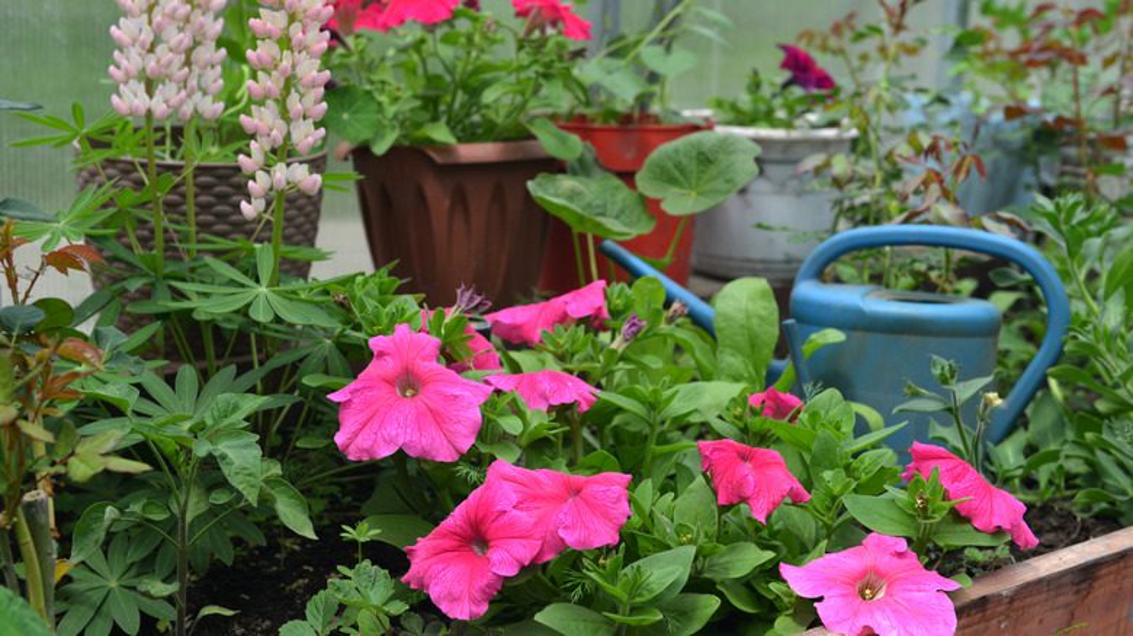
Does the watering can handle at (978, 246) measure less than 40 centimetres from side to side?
Yes.
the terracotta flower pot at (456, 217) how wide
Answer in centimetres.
About 20.6 centimetres.
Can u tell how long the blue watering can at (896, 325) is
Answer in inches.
About 16.3 inches.
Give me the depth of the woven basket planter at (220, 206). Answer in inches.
About 54.0 inches.
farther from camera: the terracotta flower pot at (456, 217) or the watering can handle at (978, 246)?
The terracotta flower pot.
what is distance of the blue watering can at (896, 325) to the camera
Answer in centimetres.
About 130.8 centimetres.
